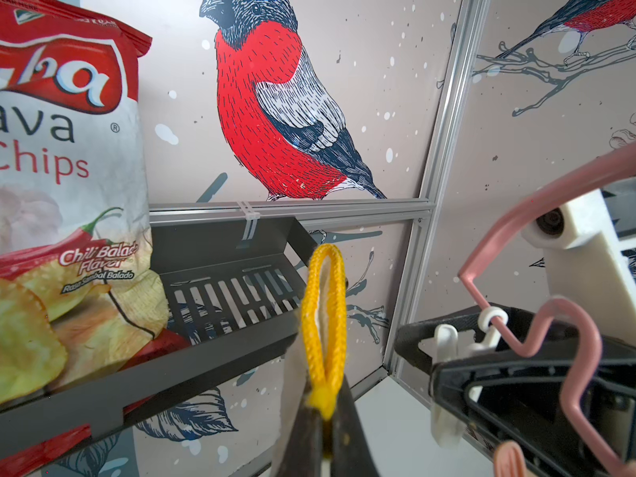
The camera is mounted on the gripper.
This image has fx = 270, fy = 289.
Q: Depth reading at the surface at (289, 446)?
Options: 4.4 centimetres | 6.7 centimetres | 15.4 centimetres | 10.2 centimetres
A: 6.7 centimetres
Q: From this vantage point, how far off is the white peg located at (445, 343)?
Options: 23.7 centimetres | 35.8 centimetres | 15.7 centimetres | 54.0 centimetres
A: 15.7 centimetres
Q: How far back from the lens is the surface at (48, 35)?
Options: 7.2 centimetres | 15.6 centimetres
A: 15.6 centimetres
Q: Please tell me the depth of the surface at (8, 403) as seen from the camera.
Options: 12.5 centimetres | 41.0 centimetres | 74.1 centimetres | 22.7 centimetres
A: 12.5 centimetres
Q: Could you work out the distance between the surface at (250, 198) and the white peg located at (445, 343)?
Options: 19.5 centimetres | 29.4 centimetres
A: 29.4 centimetres
